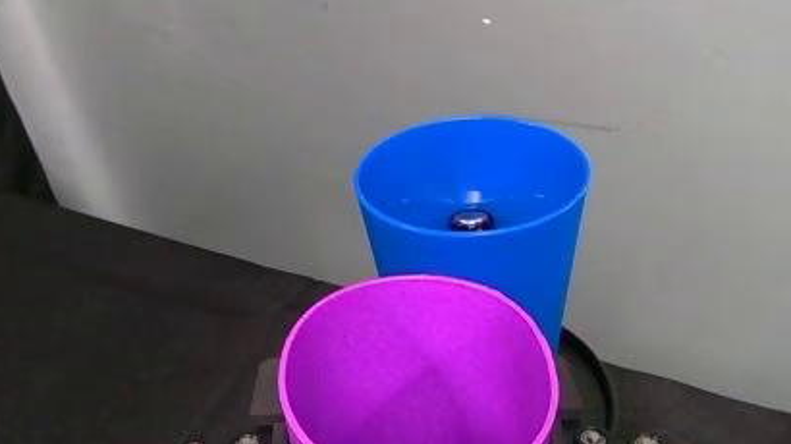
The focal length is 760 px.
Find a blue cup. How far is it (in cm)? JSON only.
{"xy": [477, 199], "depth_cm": 23.8}
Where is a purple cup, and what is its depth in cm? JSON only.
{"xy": [417, 379], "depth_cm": 14.7}
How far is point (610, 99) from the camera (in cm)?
62.3
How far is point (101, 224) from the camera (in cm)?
52.0
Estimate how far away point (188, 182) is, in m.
0.957
